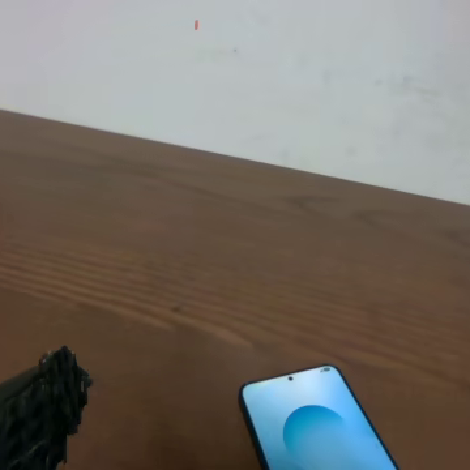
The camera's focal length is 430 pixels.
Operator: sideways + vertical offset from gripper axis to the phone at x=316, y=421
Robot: 2.2 centimeters right, 14.9 centimeters down
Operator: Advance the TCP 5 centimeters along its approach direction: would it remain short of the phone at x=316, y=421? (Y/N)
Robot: Y
